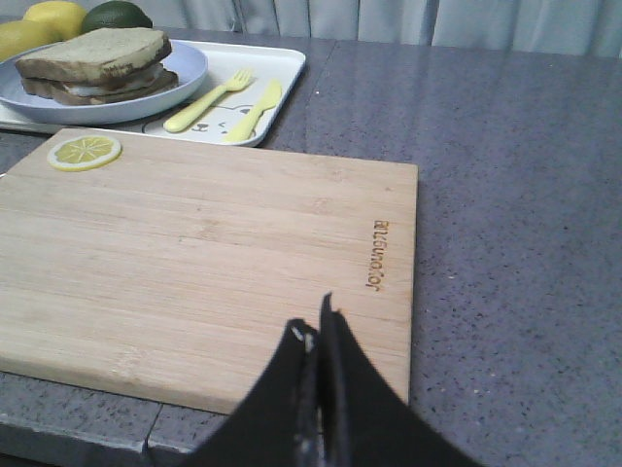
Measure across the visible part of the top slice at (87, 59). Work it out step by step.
Real size ≈ 14.8 cm
Opposite edges: (26, 77), (167, 37)
Size in the image = √((167 - 26)² + (77 - 37)²) = 147 px
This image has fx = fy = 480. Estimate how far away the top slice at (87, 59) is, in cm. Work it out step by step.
Depth = focal length × real size / size in the image = 480 × 14.8 / 147 = 48.3 cm
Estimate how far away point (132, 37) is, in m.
0.492
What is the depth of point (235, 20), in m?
0.741
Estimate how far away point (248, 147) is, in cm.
44.8
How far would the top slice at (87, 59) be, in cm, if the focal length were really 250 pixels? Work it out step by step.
Depth = focal length × real size / size in the image = 250 × 14.8 / 147 = 25.2 cm
